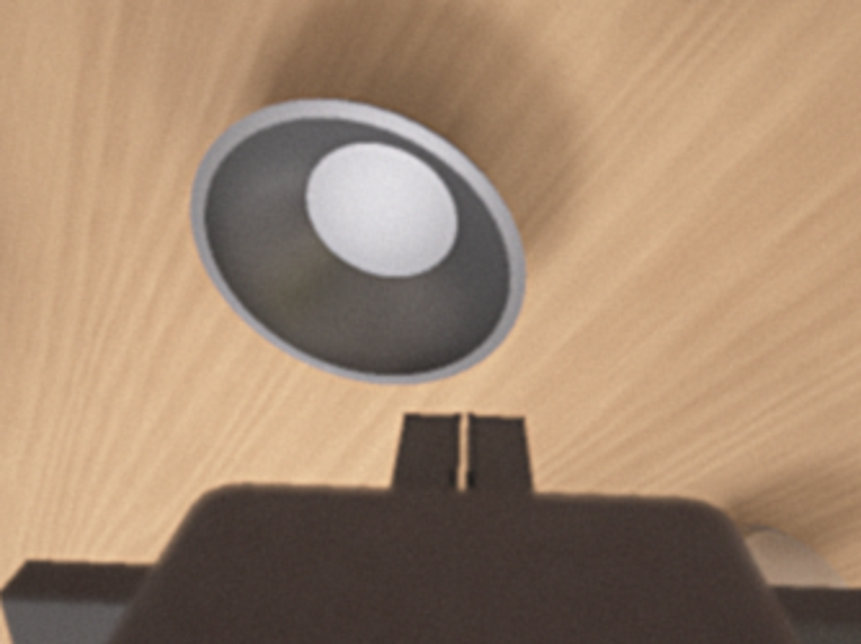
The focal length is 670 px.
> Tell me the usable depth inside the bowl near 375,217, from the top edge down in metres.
0.024
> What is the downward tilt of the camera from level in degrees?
46
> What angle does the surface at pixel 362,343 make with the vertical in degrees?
34
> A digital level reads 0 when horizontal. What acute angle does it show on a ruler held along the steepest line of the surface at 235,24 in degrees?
0
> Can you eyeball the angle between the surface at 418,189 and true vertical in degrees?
90
